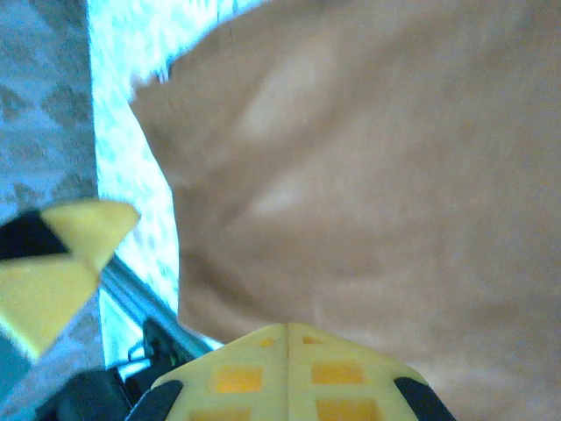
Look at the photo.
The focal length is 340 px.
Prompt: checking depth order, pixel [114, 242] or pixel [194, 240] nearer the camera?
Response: Pixel [114, 242]

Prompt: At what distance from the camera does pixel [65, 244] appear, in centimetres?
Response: 19.6 centimeters

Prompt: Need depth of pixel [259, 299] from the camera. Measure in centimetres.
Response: 22.9 centimeters

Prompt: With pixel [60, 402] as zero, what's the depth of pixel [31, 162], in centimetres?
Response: 18.1 centimeters

